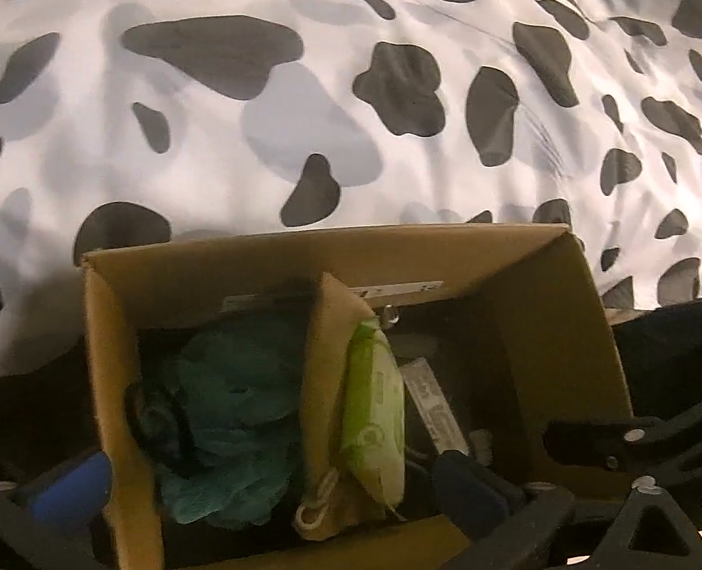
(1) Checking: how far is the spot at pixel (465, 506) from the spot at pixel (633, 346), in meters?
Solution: 0.356 meters.
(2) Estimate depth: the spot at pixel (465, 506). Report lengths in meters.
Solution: 0.110 meters.
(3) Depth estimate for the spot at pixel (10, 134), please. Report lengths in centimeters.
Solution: 20.4 centimeters.
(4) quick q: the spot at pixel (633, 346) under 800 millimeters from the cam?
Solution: Yes.
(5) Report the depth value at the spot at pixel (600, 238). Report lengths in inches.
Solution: 14.9 inches.
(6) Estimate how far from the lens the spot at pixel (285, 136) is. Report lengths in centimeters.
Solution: 26.5 centimeters.
